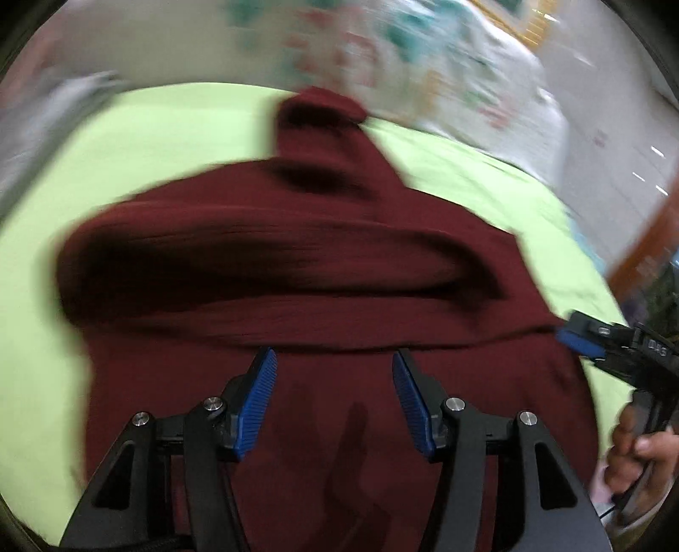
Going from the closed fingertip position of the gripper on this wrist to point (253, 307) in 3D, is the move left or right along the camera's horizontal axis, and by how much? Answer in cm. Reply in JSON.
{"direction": "left", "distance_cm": 5.4}

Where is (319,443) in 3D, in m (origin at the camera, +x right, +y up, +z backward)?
(-0.009, -0.092, -0.131)

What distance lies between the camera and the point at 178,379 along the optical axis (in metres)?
0.13

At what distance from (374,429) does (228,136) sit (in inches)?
13.93

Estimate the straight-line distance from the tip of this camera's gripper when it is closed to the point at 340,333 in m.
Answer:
0.04

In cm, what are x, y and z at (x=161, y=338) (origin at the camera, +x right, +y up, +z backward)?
(-11.0, -3.4, -13.7)

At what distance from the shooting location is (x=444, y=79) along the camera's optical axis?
0.42 m

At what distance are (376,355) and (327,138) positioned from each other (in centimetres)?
28.2

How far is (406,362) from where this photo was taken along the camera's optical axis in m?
0.10

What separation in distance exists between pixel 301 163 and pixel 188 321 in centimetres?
20.2

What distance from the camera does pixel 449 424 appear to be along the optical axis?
0.07m

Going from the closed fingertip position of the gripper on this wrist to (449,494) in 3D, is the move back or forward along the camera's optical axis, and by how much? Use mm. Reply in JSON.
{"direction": "back", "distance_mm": 89}

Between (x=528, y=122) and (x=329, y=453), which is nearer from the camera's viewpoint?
(x=329, y=453)

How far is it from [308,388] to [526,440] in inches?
4.85

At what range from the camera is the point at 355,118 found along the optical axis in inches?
13.98

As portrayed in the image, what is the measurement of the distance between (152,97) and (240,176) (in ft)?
1.06

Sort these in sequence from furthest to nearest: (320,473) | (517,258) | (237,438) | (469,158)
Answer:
1. (469,158)
2. (517,258)
3. (320,473)
4. (237,438)

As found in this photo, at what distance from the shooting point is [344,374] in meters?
0.16

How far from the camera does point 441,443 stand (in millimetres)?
62

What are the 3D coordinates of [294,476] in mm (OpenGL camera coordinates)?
(-23, -107, -116)

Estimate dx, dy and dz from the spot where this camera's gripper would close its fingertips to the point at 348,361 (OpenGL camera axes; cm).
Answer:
(0.9, -1.5, -3.6)

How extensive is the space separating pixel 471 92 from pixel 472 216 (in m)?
0.43

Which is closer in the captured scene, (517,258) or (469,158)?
(517,258)

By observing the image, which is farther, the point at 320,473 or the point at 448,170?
the point at 448,170

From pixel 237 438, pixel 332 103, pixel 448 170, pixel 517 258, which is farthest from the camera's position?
pixel 448 170

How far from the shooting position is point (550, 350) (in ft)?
0.65

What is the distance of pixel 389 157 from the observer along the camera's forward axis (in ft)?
1.19
